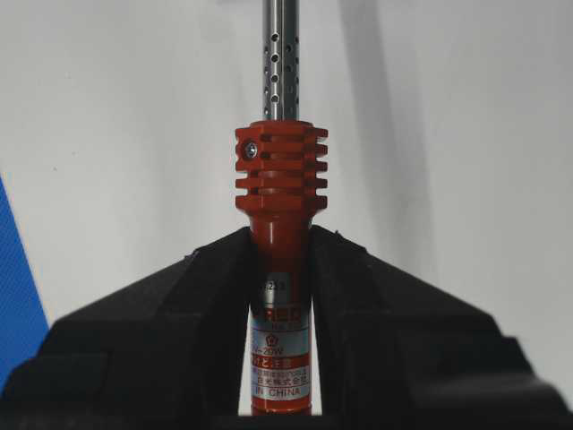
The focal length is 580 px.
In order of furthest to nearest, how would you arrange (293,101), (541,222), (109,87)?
(541,222), (109,87), (293,101)

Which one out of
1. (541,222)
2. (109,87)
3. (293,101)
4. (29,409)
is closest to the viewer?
(29,409)

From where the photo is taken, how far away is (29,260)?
0.700ft

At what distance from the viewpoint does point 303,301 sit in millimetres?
151

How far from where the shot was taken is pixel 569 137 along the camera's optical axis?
0.22m

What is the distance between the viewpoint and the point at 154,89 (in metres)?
0.20

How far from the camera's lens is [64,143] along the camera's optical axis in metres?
0.20

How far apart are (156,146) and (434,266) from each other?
0.12 metres

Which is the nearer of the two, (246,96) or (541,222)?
(246,96)

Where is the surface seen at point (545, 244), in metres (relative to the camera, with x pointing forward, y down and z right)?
(0.230, 0.008, 0.104)

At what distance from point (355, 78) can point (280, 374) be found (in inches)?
4.21

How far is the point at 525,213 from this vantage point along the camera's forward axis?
225mm

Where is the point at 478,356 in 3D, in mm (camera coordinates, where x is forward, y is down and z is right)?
(73, 17, 25)

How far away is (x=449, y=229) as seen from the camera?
22.4 cm

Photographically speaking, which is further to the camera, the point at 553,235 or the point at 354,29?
the point at 553,235

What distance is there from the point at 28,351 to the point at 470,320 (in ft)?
0.66

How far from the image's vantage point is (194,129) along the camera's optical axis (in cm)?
20.3

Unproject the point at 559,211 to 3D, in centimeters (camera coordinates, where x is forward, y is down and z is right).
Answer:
(22.6, -0.5, 10.7)

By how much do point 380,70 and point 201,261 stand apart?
0.12 m

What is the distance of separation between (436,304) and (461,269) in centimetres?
15.0

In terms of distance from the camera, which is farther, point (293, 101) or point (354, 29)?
point (354, 29)

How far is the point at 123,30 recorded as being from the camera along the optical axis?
7.49 inches
